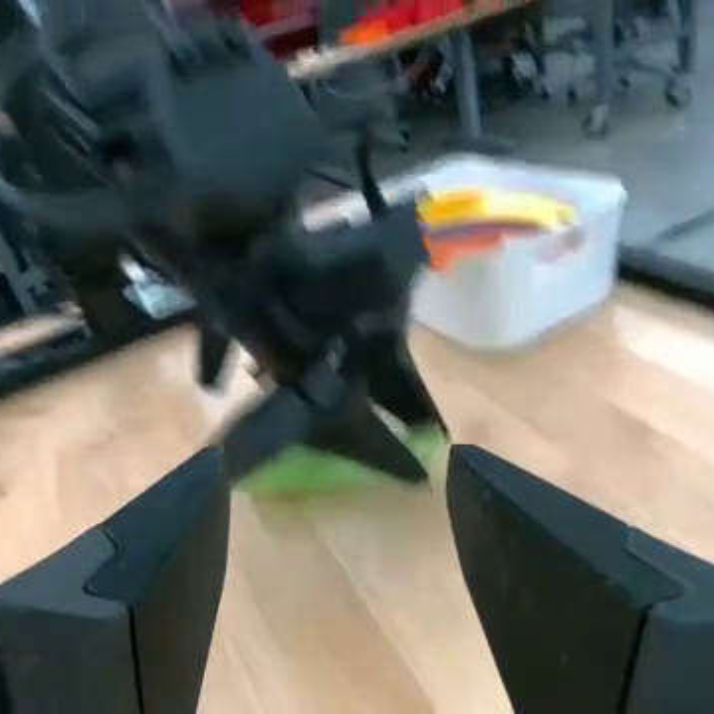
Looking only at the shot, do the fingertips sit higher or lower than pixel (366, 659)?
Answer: The fingertips are higher in the shot.
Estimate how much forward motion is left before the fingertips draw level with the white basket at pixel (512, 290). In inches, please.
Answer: Approximately 12.2 in.
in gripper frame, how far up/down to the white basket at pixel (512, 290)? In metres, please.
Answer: It's 0.048 m down in the gripper's frame.
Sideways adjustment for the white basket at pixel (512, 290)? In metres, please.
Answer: It comes to 0.143 m to the right.
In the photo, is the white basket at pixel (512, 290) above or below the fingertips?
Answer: In the photo, the white basket at pixel (512, 290) is above the fingertips.
